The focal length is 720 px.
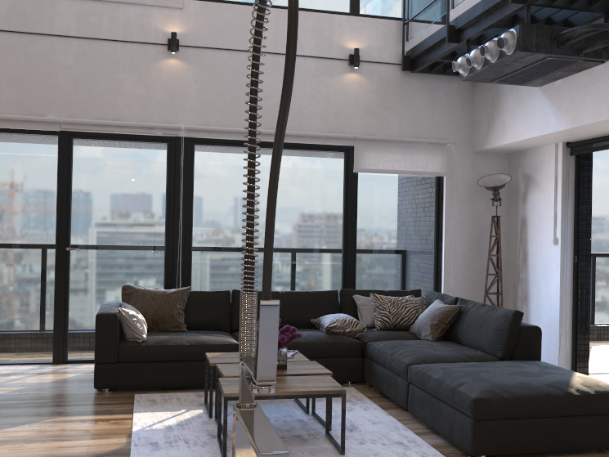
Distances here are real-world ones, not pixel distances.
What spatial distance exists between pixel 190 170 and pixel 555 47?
3.36 meters

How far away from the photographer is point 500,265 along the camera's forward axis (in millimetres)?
6959

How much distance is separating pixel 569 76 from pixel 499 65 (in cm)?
66

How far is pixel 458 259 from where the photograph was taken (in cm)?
721

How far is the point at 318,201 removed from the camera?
6.99 m

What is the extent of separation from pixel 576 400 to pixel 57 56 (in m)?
5.05

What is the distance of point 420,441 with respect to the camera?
4159 millimetres

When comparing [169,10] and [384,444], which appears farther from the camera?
[169,10]

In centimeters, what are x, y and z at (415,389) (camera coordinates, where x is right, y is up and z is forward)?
(71, -103, 461)

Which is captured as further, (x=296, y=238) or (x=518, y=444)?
(x=296, y=238)

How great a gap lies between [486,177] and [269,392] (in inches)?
257

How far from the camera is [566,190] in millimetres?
6346

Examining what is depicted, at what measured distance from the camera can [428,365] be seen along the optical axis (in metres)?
4.66

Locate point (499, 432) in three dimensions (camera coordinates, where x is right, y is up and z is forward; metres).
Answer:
(1.03, -1.08, 3.81)

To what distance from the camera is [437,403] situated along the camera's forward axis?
14.0 ft

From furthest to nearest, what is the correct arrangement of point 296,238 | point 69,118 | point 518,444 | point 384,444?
point 296,238, point 69,118, point 384,444, point 518,444

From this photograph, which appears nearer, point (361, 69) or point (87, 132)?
point (87, 132)

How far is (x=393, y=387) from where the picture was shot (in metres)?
5.02

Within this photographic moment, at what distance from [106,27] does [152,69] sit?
0.53 m

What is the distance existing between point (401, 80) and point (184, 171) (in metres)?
2.29

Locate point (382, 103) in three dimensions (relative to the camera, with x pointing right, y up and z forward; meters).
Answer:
(0.76, 1.22, 7.04)

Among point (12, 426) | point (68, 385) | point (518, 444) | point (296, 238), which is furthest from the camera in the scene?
point (296, 238)

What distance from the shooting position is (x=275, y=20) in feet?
22.4
